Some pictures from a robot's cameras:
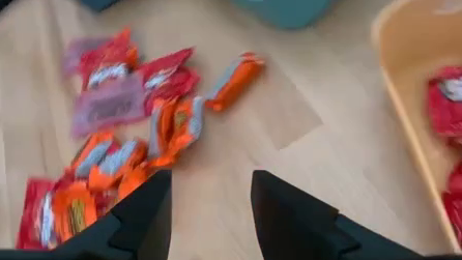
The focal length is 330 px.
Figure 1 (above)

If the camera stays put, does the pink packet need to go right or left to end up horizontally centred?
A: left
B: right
B

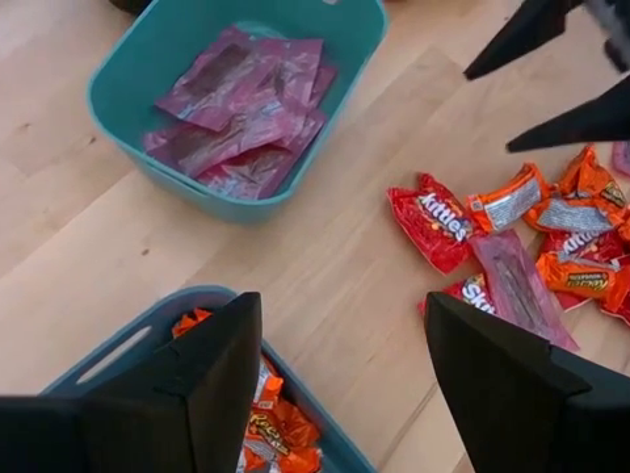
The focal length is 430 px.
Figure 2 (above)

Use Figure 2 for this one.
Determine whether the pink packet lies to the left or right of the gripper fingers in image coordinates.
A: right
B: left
A

